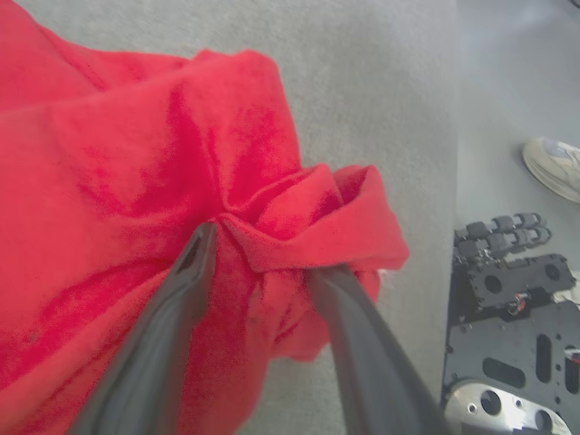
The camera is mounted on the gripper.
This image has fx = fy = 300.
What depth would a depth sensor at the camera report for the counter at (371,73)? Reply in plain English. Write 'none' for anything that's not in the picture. 0.217 m, roughly.
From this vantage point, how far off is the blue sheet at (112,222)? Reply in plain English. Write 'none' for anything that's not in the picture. none
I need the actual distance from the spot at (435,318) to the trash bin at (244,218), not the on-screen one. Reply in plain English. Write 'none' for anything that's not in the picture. none
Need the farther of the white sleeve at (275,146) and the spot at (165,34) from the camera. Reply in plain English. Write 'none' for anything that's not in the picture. none
